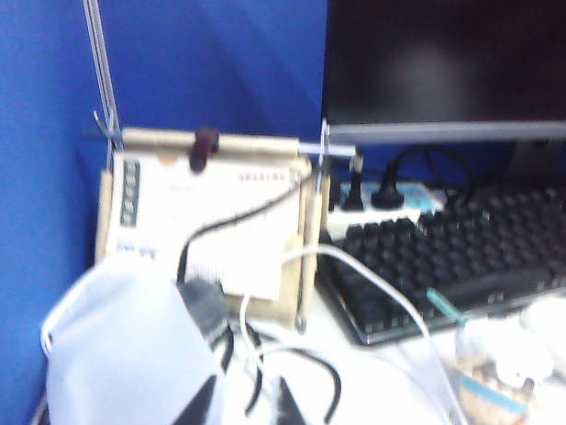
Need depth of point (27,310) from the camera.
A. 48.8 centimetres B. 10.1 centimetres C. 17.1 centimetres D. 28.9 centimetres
D.
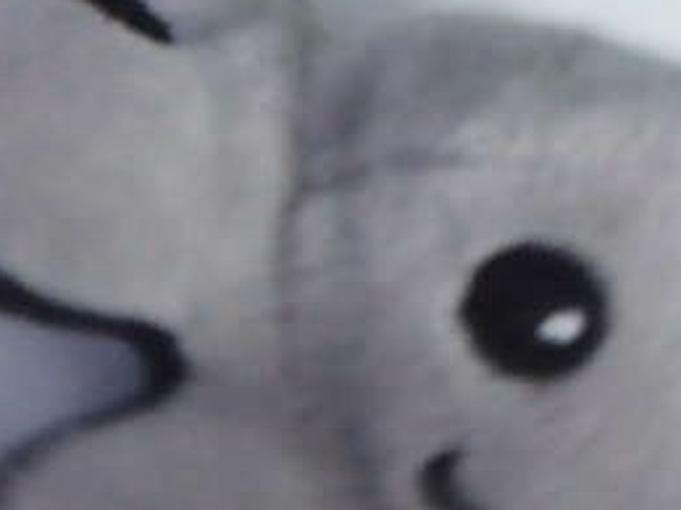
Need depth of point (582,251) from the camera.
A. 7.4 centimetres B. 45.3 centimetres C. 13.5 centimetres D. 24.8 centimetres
A.
